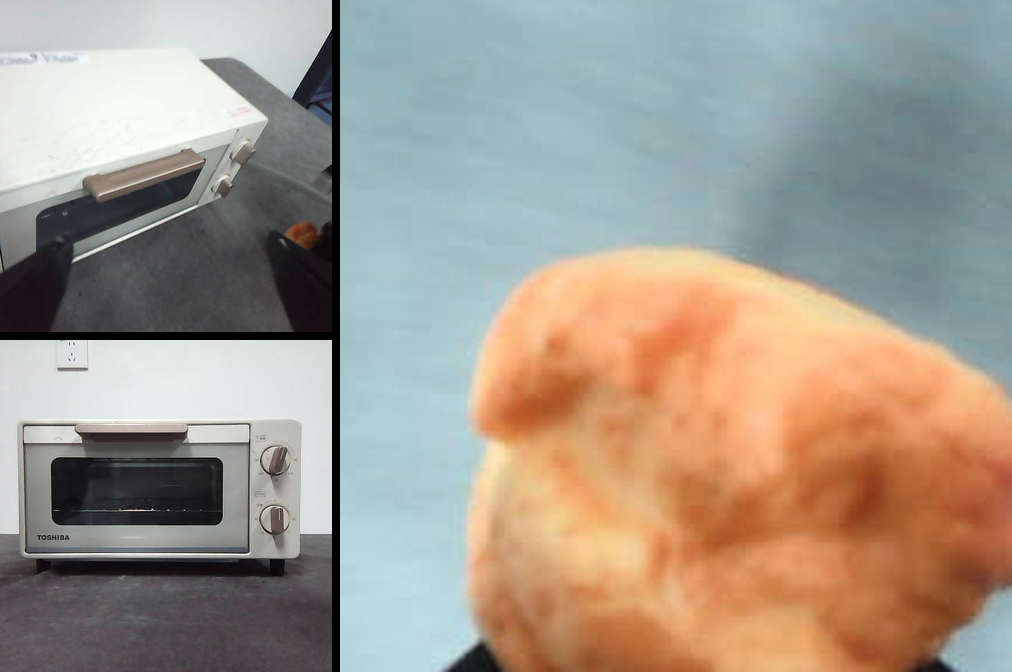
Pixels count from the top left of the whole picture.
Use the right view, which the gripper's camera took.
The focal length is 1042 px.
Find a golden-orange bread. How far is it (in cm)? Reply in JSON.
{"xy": [742, 541], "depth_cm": 7.9}
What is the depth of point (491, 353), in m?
0.091
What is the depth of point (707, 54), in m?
0.164
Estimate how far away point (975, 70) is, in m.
0.156
